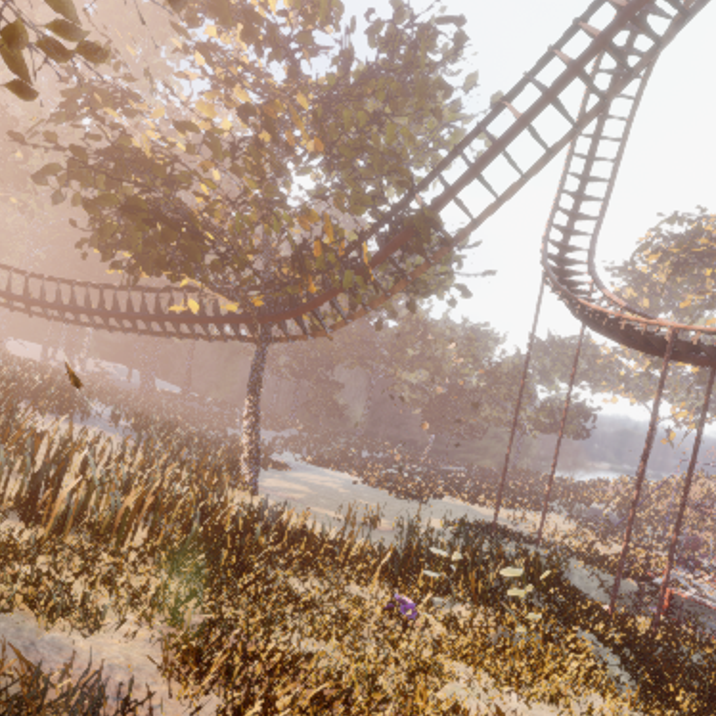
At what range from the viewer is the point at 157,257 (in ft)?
65.0

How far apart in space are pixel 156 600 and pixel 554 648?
26.1ft

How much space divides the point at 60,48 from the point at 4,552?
6.74 m

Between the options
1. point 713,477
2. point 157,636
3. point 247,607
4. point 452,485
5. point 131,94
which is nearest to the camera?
point 157,636

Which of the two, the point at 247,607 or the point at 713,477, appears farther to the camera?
the point at 713,477

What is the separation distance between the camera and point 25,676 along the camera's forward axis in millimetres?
4806

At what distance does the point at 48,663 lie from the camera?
5.37 meters

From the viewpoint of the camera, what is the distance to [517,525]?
33.6 m

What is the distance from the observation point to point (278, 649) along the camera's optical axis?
7431mm

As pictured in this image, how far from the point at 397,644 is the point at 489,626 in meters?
3.66

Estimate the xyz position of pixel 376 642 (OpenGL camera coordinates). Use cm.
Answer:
(33, -525, -1059)

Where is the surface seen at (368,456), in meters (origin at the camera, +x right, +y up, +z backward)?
(0.92, -9.80, -58.06)

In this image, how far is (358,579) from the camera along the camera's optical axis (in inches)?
603

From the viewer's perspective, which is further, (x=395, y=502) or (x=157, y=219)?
(x=395, y=502)

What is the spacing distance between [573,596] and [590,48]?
1518cm

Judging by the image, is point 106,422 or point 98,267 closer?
point 106,422

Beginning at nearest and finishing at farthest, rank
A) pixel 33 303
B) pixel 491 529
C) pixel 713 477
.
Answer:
pixel 491 529 → pixel 33 303 → pixel 713 477

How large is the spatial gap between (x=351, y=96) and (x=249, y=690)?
20725 mm

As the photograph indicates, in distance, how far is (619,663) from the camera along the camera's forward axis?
45.4ft

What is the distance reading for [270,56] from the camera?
20.5 meters

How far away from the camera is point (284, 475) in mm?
34993

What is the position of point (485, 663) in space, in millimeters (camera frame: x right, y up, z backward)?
(2252, -5431, -10256)

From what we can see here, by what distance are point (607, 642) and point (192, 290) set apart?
68.3ft
